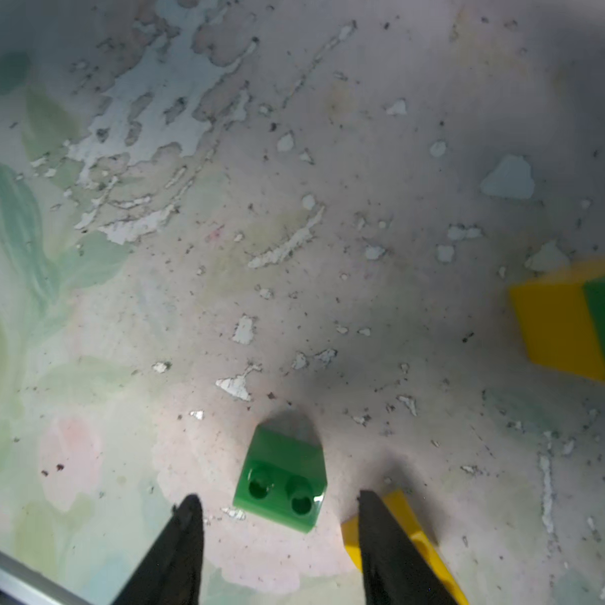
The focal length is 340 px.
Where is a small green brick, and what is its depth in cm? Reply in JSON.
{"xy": [281, 484], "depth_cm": 12.5}
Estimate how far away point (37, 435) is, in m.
0.16
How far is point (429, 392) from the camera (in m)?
0.15
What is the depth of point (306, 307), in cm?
15.1
